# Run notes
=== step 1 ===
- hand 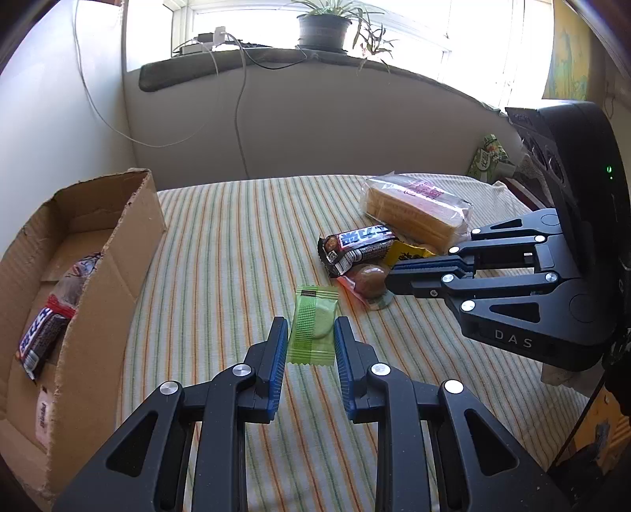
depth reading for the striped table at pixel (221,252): 19.6 centimetres.
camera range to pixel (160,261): 18.2 centimetres.
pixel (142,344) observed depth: 13.0 centimetres.
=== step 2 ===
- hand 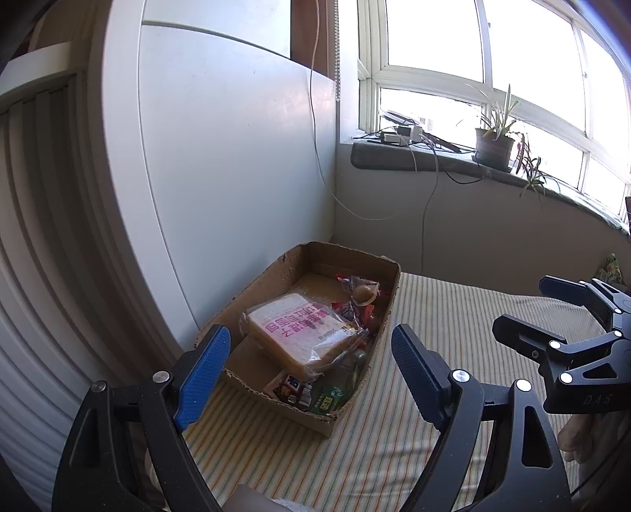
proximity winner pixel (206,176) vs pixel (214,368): Pixel (214,368).
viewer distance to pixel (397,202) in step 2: 69.3 centimetres.
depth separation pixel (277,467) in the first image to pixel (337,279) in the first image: 9.6 centimetres.
